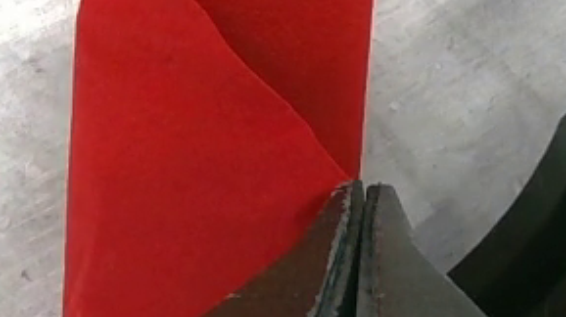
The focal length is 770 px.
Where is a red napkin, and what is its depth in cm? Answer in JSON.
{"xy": [220, 87], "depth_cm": 17.3}
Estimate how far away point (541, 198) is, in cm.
17.1
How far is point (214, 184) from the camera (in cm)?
16.9
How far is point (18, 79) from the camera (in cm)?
19.0
